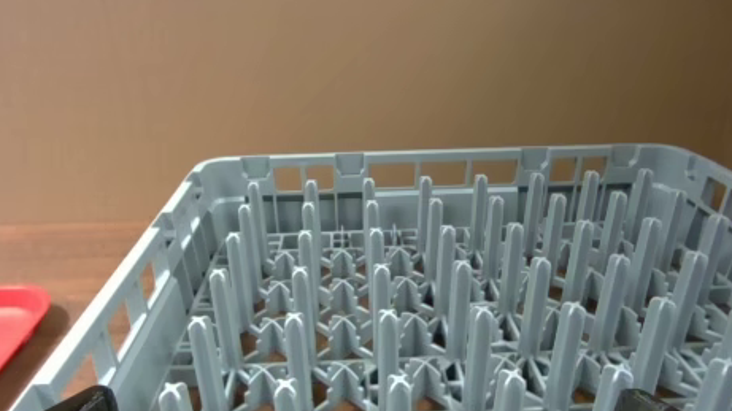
Q: What's the depth of the surface at x=499, y=205 in this frame? Write numbers in words.
A: forty-seven centimetres
Q: Which is closer: the surface at x=54, y=100, the surface at x=702, y=169?
A: the surface at x=702, y=169
Q: how far away is the surface at x=696, y=257 from the camera in this shot
Write numbers in words.
A: thirty-nine centimetres
